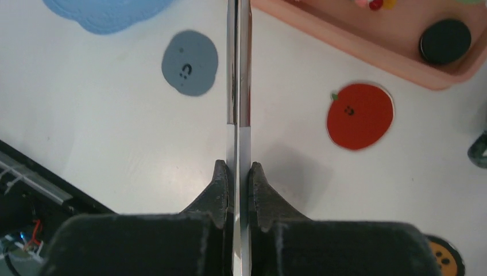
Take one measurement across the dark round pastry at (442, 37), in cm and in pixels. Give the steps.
True span ≈ 4.6 cm
Edges: (437, 22), (452, 62)
Span in the image = √((452 − 437)² + (62 − 22)²) = 43 px
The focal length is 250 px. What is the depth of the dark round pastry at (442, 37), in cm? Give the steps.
Distance = focal length × true span ÷ span in the image = 250 × 4.6 ÷ 43 = 26.7 cm
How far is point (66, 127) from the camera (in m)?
0.397
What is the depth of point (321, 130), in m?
0.326
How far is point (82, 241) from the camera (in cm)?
3.2
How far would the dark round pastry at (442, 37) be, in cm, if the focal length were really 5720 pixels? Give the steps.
Distance = focal length × true span ÷ span in the image = 5720 × 4.6 ÷ 43 = 611.9 cm
